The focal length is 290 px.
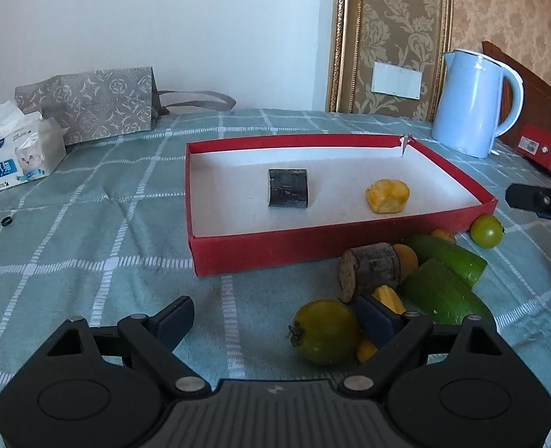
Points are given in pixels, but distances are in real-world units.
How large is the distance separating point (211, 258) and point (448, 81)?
2.070 feet

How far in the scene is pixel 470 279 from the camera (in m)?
0.17

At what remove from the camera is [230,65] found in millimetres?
687

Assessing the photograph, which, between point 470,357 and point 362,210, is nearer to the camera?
point 470,357

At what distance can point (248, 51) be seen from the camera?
67.6cm

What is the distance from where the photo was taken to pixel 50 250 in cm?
19.8

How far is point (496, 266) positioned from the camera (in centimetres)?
21.4

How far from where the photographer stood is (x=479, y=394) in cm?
4.5

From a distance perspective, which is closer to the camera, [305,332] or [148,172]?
[305,332]

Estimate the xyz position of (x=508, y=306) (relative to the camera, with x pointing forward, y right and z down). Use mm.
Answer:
(172, 194, 66)

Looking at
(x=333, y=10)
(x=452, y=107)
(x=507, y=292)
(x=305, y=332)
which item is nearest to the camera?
(x=305, y=332)

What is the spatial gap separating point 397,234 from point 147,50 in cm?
75.5

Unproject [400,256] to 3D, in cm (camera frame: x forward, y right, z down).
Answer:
(18.0, 8.5, 2.2)

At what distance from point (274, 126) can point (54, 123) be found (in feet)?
1.27

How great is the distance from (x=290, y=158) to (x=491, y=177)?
0.39m

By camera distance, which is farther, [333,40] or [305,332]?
[333,40]

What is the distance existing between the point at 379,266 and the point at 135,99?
0.47 meters

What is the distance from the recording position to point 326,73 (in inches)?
26.61

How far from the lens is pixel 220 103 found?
0.57 meters

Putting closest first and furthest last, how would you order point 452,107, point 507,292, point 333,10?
1. point 507,292
2. point 452,107
3. point 333,10

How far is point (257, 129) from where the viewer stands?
47.1 centimetres

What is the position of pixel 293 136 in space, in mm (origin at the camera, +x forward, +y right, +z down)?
(354, 23, -111)

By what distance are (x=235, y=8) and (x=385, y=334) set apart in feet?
2.64
